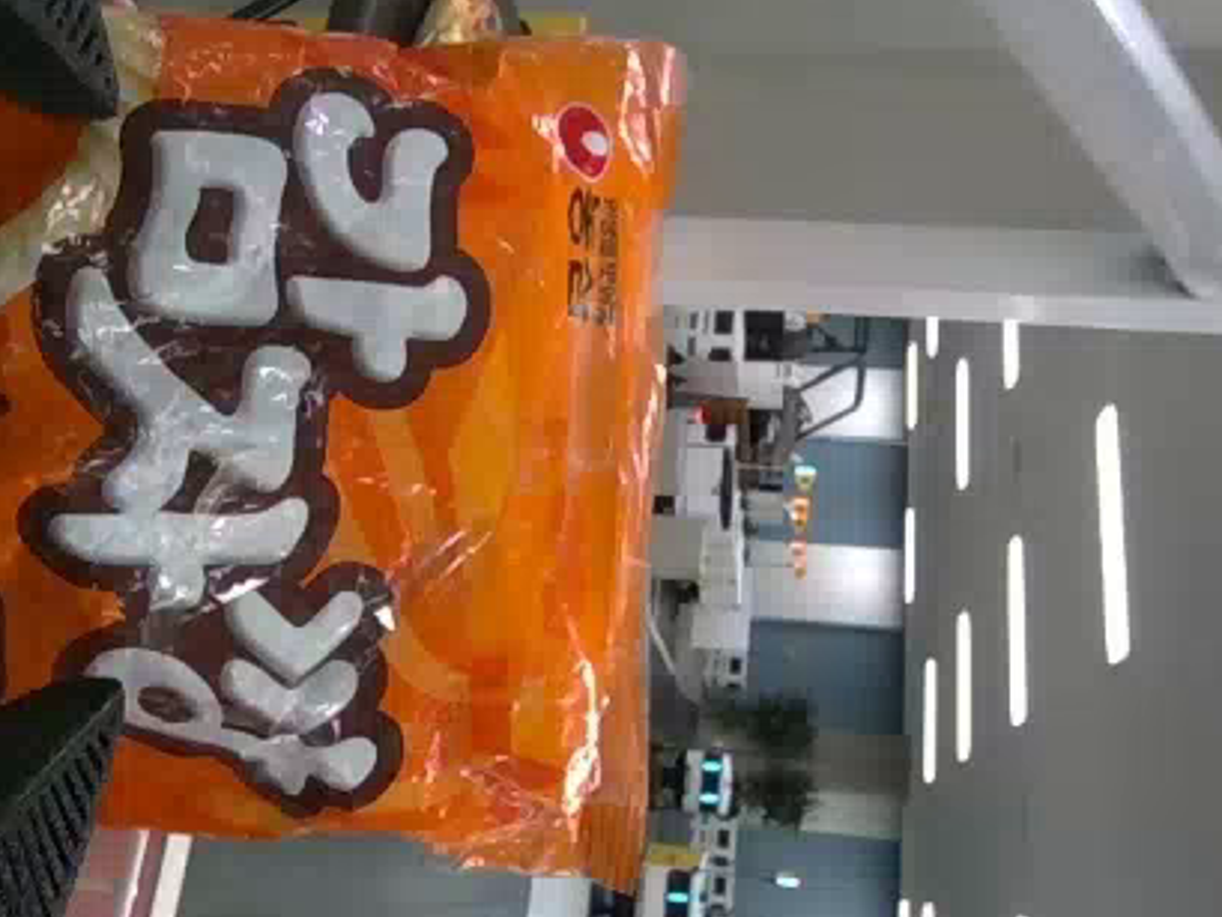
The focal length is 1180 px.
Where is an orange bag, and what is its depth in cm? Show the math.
Pixel: (542, 371)
Endpoints: (122, 828), (147, 10)
Span in pixels = √((147 - 122)² + (828 - 10)²) = 818 px
True span ≈ 14.0 cm
Distance from the camera = focal length × true span / span in pixels = 1180 × 14.0 / 818 = 20.2 cm
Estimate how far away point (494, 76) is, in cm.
21.3
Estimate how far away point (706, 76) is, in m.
1.814
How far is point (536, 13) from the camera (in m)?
1.818
